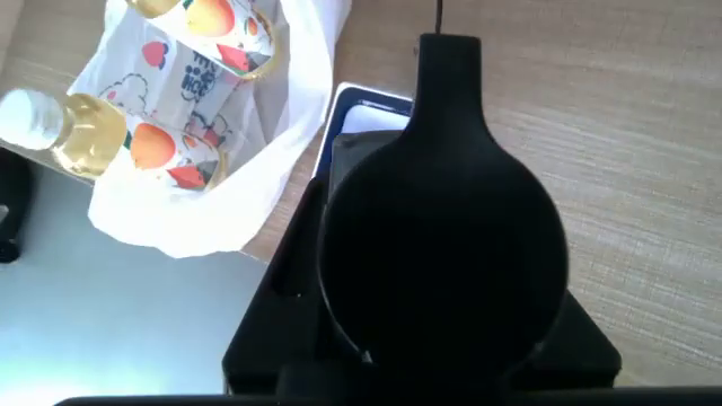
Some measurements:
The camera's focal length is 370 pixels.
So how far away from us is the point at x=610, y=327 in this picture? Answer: Approximately 27 cm.
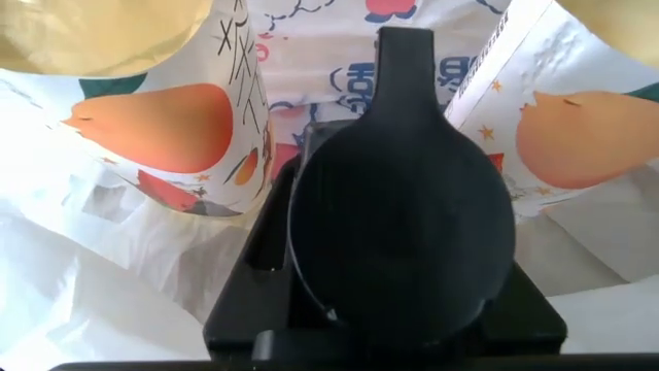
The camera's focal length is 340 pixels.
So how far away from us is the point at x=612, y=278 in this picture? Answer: Approximately 17 cm.
